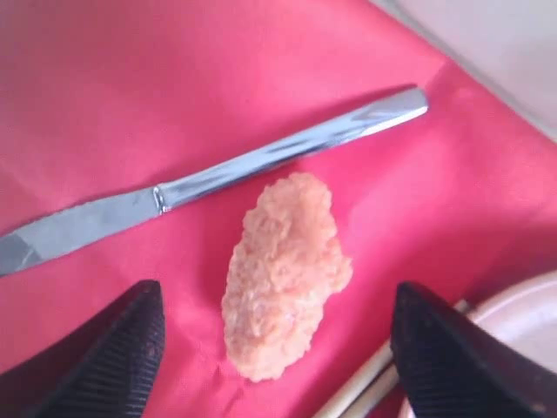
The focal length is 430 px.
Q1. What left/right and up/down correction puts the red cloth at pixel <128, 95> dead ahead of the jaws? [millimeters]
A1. Shift 61 mm left and 49 mm up.

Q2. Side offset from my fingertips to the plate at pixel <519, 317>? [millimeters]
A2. Around 79 mm right.

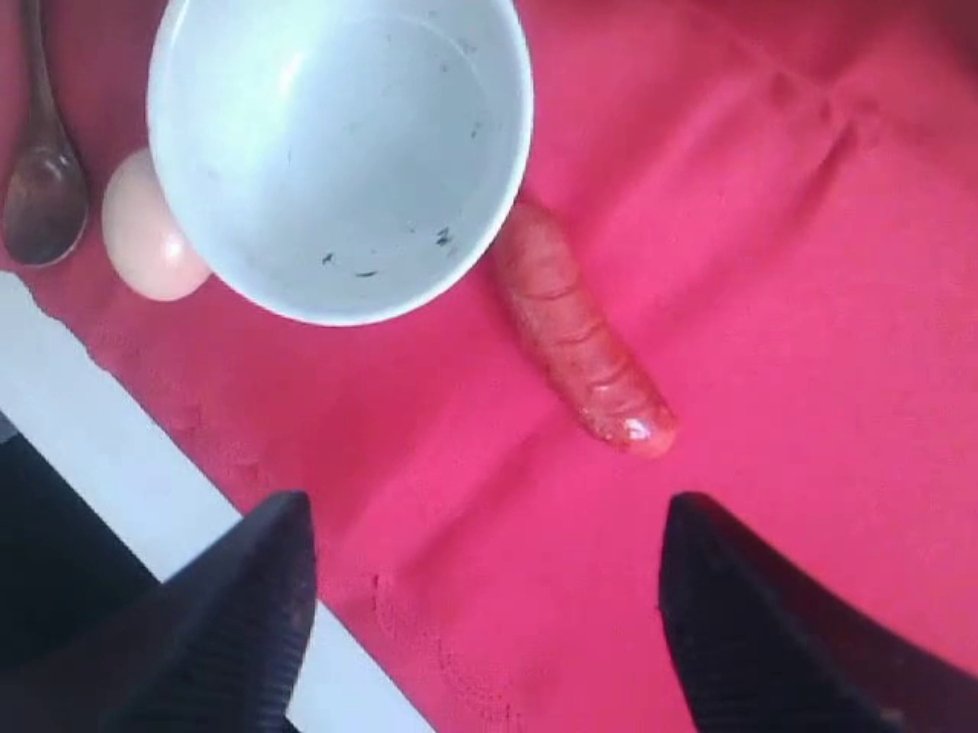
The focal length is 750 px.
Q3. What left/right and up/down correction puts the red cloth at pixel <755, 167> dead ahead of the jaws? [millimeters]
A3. Shift 85 mm right and 40 mm up.

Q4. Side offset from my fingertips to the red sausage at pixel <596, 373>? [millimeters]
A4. Around 35 mm right.

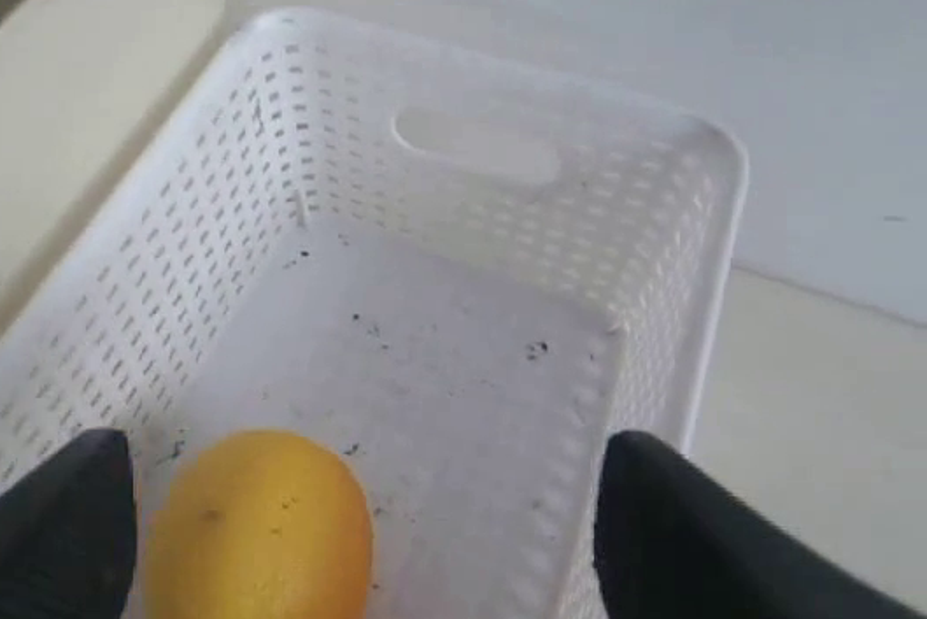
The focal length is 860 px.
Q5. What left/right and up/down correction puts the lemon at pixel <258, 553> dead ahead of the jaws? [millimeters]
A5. Shift 25 mm left and 62 mm down.

